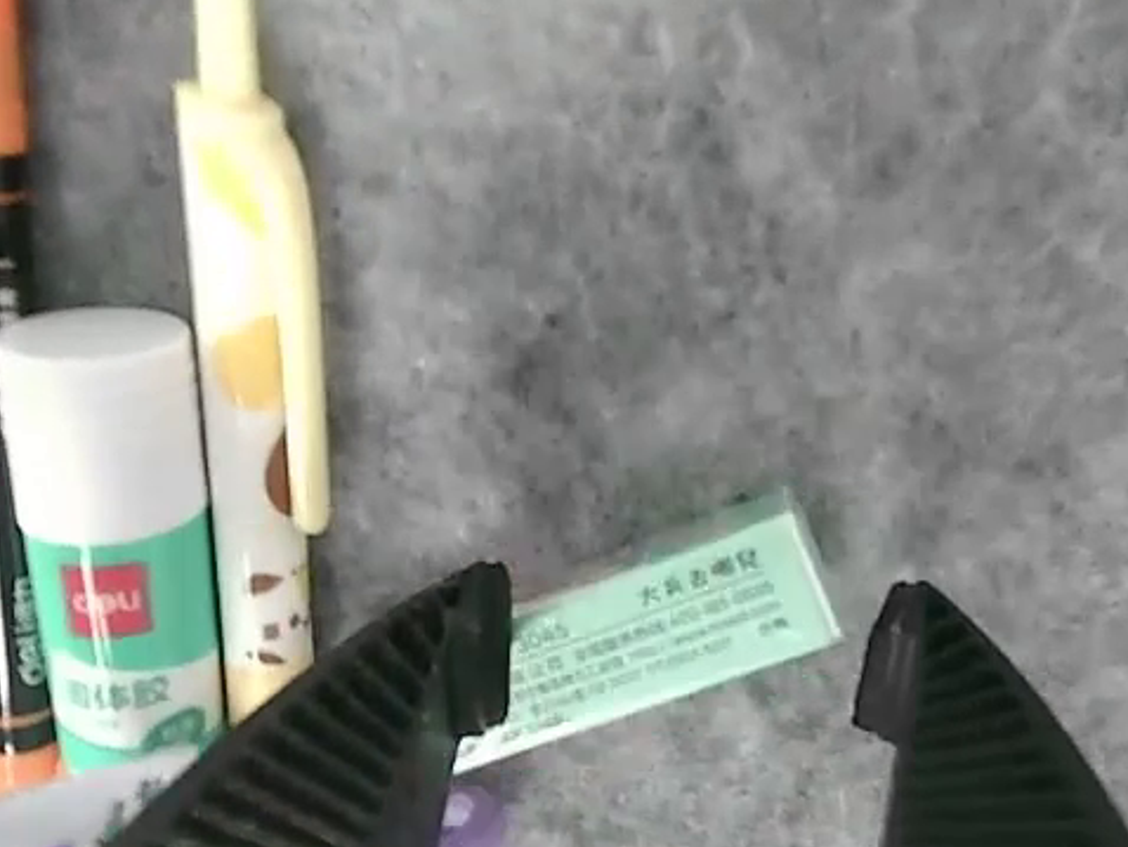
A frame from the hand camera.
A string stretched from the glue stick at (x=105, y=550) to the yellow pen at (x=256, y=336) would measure 3 cm.
